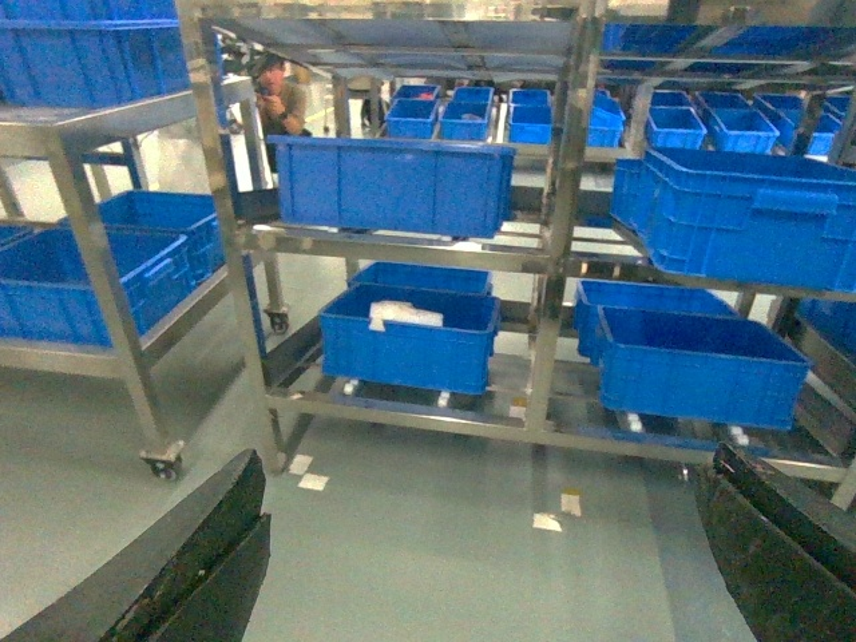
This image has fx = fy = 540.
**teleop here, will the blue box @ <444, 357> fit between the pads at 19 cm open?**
no

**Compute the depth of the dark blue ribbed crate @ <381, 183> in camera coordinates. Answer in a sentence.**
In camera coordinates, the dark blue ribbed crate @ <381, 183> has a depth of 103.9 cm.

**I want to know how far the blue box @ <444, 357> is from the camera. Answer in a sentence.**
In camera coordinates, the blue box @ <444, 357> has a depth of 127.4 cm.

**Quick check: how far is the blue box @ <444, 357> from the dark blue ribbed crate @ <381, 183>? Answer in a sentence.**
The blue box @ <444, 357> and the dark blue ribbed crate @ <381, 183> are 43.4 cm apart.

